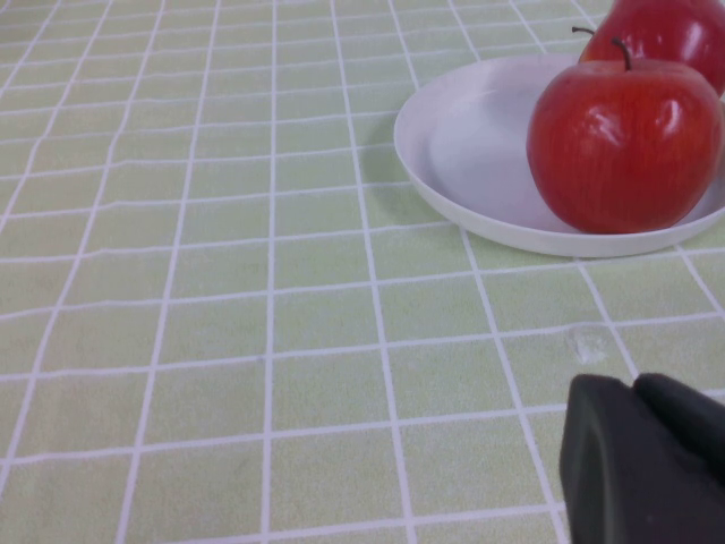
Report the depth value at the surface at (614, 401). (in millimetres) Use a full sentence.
Relative to the camera, the surface at (614, 401) sits at a depth of 99 millimetres.
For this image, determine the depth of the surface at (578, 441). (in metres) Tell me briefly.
The depth of the surface at (578, 441) is 0.105 metres.
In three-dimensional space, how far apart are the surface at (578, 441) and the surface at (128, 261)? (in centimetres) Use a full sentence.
The vector from the surface at (578, 441) to the surface at (128, 261) has a length of 28.0 centimetres.
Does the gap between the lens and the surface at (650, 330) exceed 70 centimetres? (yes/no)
no
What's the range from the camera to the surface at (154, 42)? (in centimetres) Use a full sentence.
The camera sees the surface at (154, 42) at a depth of 54.0 centimetres.
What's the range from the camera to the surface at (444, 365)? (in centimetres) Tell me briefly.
The depth of the surface at (444, 365) is 27.9 centimetres.
